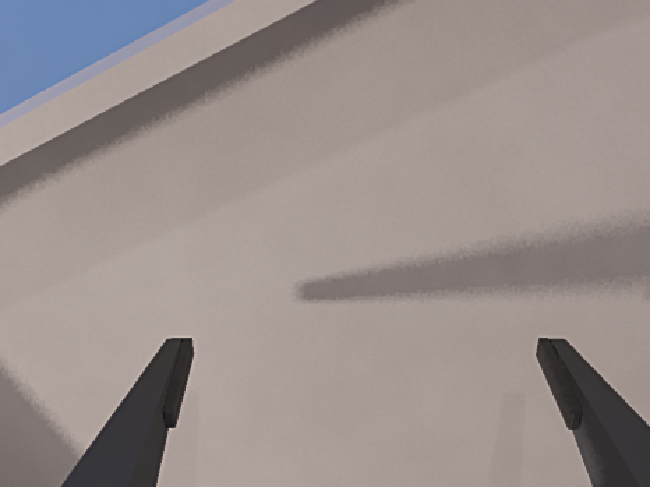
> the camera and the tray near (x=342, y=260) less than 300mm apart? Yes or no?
Yes
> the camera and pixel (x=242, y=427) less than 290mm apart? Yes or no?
Yes
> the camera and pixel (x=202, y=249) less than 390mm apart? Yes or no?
Yes
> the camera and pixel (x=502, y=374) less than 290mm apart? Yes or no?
Yes
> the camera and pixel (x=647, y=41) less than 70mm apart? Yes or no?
No
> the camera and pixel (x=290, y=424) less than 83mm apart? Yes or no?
No
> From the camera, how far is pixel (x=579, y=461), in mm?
194mm
